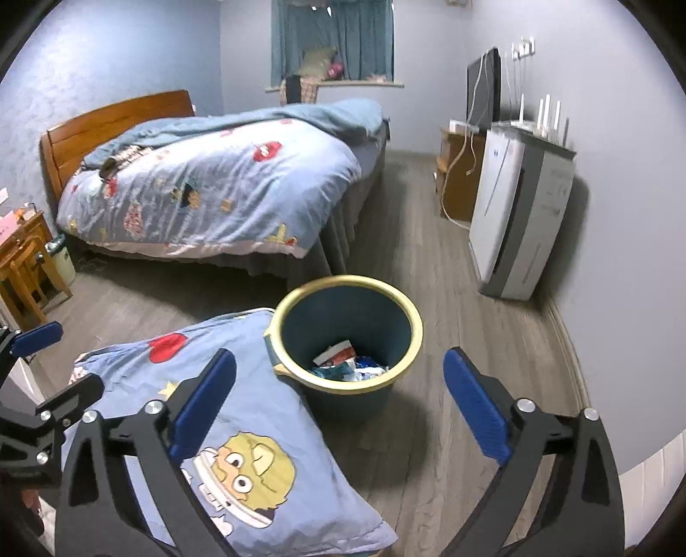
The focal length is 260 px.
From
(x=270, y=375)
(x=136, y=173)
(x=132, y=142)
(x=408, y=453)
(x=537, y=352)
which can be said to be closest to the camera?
(x=270, y=375)

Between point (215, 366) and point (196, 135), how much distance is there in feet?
3.625

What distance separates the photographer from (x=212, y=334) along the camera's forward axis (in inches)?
17.74

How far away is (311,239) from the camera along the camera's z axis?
509 millimetres

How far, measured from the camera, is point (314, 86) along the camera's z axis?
8.026 ft

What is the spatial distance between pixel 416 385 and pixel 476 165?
1.140 metres

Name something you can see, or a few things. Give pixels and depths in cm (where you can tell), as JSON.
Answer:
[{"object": "blue duvet", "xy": [214, 189], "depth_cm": 63.3}, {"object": "blue cartoon pillow", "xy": [240, 433], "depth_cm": 31.2}, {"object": "white air purifier", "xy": [519, 214], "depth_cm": 67.3}, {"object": "small wooden stool", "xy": [25, 266]}]

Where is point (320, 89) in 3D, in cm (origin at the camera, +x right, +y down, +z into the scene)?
(-22.3, -223.7, 249.2)

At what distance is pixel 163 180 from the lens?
0.691m

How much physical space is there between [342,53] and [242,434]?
154.46 inches

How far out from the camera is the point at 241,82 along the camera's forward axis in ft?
8.297

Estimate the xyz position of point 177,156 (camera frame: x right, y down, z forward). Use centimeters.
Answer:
(-55.2, -42.3, 69.9)

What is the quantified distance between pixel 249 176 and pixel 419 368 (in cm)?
66.1

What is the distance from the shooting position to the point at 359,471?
45.3 centimetres

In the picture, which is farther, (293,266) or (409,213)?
(409,213)

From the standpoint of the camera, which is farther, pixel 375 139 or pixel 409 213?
pixel 409 213

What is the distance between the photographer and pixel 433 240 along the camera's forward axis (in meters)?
1.197

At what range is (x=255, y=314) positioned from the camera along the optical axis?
1.646 ft
